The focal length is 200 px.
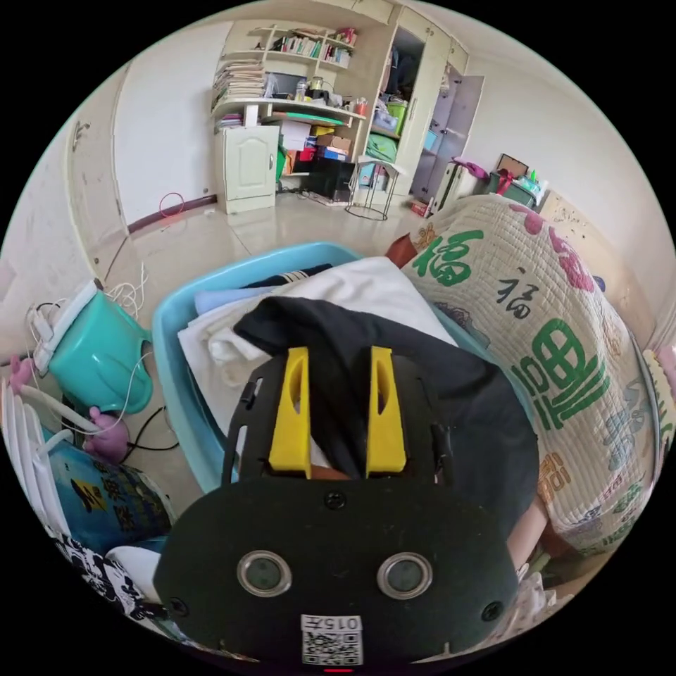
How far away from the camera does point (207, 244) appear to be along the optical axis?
1094 mm

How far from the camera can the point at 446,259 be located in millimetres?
322

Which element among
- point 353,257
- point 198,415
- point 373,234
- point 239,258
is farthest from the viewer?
point 373,234

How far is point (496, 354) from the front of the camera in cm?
32.9

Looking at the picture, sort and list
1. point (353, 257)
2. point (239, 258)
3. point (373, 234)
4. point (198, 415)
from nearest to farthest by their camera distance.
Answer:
point (198, 415) → point (353, 257) → point (239, 258) → point (373, 234)

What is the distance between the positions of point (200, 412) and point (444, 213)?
0.592 metres

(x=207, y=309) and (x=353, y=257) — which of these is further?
(x=353, y=257)

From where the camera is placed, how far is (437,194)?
195.2cm

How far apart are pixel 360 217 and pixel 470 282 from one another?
1762 millimetres

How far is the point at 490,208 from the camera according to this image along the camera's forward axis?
0.767 feet

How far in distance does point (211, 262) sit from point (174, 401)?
1.136m

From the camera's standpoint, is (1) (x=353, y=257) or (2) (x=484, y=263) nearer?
(2) (x=484, y=263)

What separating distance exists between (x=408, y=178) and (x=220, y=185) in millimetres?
2331

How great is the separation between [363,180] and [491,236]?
2.395m

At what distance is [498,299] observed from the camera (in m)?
0.275

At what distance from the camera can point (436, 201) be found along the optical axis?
2028mm

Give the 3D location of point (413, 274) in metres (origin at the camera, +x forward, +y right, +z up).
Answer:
(0.393, 0.150, 0.152)

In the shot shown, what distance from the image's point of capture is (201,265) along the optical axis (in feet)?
3.148

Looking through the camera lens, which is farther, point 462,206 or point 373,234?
point 373,234

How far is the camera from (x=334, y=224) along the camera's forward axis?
1.469m

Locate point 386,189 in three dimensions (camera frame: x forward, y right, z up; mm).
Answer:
(2051, 551, 2010)

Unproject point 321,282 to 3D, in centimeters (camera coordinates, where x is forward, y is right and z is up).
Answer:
(27.1, -3.2, 8.8)

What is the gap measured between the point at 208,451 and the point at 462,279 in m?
0.489
